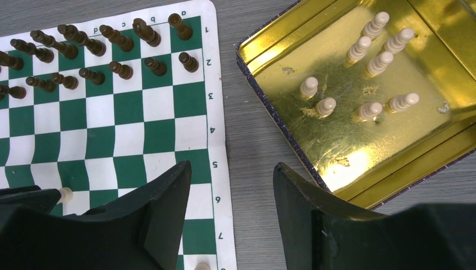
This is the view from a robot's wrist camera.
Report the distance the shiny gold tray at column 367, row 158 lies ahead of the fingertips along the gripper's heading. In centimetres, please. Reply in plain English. Counting only the direction the gripper points, the shiny gold tray at column 367, row 158 is ahead of the jaw tips by 4.9 centimetres.
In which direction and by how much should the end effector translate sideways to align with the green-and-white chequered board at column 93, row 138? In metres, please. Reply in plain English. The left/right displacement of the green-and-white chequered board at column 93, row 138 relative to the tool tip is 0.162 metres left.
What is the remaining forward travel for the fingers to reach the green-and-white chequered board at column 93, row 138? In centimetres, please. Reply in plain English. To be level with the green-and-white chequered board at column 93, row 138, the gripper must still advance 9.9 centimetres.
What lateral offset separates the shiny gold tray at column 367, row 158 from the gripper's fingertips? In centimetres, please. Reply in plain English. Measured sideways from the fingers, the position of the shiny gold tray at column 367, row 158 is 12.9 centimetres right.
